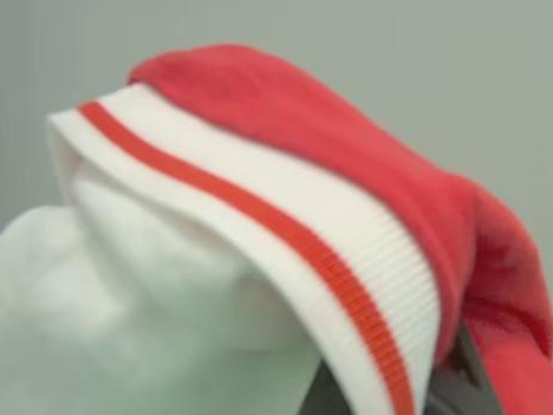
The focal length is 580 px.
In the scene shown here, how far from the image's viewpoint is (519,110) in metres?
0.542

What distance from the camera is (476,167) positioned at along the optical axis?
570 millimetres

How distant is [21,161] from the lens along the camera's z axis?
2.638 ft

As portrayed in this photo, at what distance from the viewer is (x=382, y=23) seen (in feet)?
1.894

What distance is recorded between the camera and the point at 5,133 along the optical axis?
31.65 inches

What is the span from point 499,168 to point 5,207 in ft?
2.052

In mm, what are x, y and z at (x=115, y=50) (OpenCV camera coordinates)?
(-176, -175, 708)

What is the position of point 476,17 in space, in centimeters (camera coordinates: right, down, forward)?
(18.8, -18.1, 54.0)

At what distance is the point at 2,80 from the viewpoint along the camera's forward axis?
2.571 feet

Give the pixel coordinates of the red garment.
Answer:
[334, 148]

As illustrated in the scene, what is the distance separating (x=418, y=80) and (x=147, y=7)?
308 millimetres

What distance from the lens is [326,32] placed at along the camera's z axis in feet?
1.977

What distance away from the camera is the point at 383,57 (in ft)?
1.922

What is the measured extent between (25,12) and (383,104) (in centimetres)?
43.6
